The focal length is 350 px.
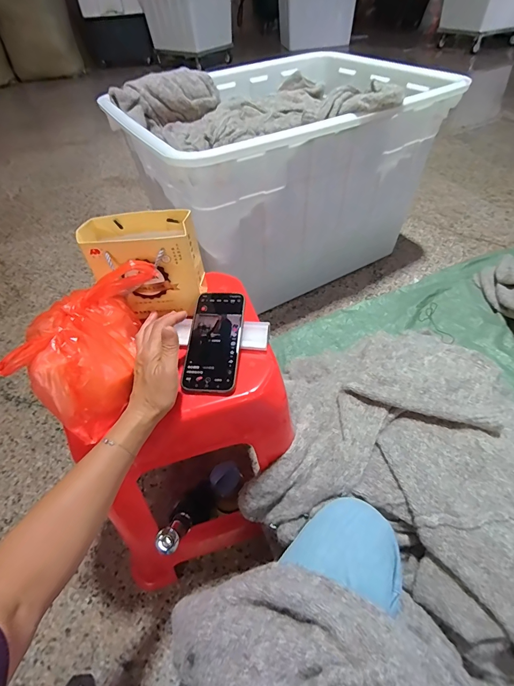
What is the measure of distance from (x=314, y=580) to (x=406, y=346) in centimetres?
49.3

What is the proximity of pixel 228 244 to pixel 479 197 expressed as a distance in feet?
4.452

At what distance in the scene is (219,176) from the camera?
81.1cm

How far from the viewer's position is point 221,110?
1267 millimetres

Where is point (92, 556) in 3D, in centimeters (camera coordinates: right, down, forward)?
(-36.5, 47.2, 78.3)

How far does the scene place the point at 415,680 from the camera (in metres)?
0.357

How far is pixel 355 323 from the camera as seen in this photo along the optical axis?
1.203m

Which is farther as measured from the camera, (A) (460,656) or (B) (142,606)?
(B) (142,606)

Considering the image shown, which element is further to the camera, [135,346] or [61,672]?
[61,672]

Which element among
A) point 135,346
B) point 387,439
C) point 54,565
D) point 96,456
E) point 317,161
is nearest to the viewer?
point 54,565

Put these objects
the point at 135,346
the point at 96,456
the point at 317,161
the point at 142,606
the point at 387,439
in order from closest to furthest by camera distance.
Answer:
the point at 96,456, the point at 135,346, the point at 387,439, the point at 142,606, the point at 317,161

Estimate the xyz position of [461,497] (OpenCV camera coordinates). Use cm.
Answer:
(30.7, 23.1, 53.1)

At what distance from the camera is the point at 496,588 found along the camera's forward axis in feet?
1.562

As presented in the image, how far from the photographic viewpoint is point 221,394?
0.479 metres

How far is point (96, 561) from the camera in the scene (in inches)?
30.58

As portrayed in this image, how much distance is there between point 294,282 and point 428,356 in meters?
0.620

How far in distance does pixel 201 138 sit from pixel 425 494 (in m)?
1.200

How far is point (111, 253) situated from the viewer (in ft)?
1.615

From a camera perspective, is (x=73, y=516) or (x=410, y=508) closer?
(x=73, y=516)

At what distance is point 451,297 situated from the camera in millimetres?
1241

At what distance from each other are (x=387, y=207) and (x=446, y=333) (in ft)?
1.506

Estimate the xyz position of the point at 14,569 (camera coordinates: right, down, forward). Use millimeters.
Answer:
(-218, 204, 318)

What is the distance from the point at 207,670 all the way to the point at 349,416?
406mm
